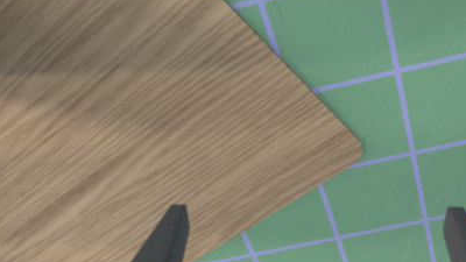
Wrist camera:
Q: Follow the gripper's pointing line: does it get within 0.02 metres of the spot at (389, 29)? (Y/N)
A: N
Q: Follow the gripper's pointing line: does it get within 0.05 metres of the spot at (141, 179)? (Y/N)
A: N
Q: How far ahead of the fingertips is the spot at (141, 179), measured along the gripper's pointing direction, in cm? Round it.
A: ~12 centimetres
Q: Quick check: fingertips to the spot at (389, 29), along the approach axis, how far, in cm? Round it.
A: ~12 centimetres
